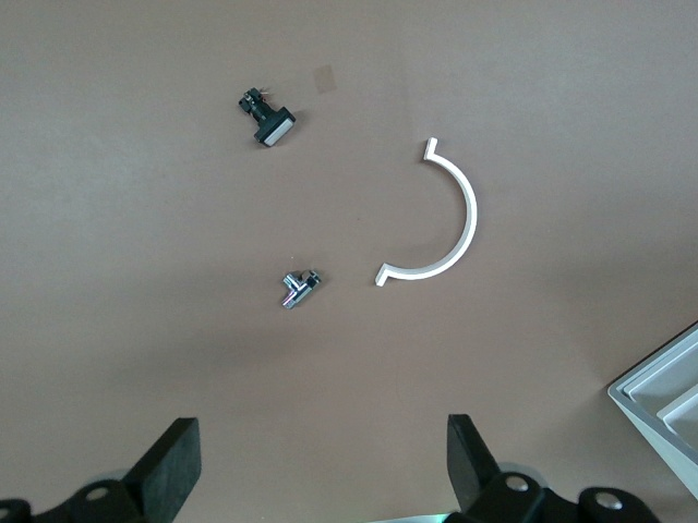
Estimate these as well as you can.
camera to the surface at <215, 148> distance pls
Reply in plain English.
Approximately 52.7 cm.

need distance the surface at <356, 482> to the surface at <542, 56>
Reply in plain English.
Somewhere around 62.8 cm.

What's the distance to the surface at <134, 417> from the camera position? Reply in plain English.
Approximately 60.8 cm.

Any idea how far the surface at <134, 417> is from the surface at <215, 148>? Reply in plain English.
40.3 cm

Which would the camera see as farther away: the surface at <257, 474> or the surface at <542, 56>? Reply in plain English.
That would be the surface at <257, 474>.

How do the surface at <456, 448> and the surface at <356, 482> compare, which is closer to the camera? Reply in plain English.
It looks like the surface at <456, 448> is nearer.

